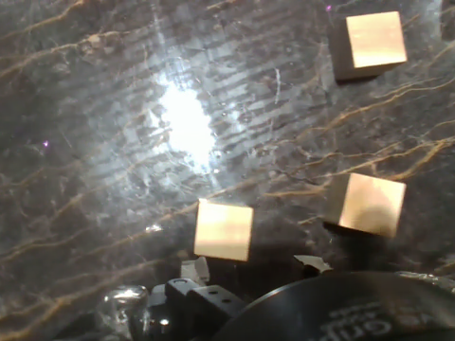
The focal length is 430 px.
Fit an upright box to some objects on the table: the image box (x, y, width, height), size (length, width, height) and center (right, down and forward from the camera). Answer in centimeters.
1. wooden cube: [324, 173, 82, 65]; [3.3, 3.1, 3.0]; [7.7, 2.0, 26.4] cm
2. wooden cube: [330, 11, 77, 70]; [3.3, 3.2, 3.0]; [8.0, -7.1, 26.9] cm

